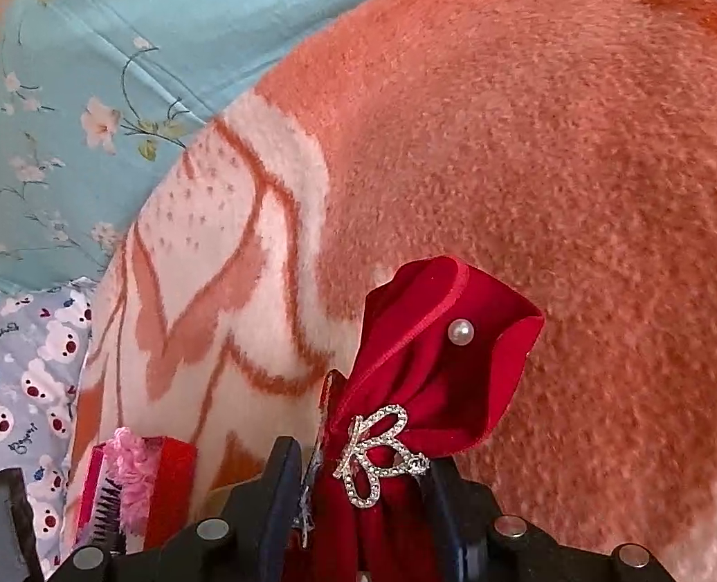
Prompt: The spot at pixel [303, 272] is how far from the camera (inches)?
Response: The spot at pixel [303, 272] sits about 11.1 in away.

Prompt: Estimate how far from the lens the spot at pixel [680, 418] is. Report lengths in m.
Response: Around 0.085 m.

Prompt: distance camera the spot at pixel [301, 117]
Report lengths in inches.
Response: About 12.0 in.

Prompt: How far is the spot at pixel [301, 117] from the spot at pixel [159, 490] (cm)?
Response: approx 28.5 cm

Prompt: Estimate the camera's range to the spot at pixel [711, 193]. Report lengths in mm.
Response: Its depth is about 97 mm.

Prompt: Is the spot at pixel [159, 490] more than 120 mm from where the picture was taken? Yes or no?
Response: Yes

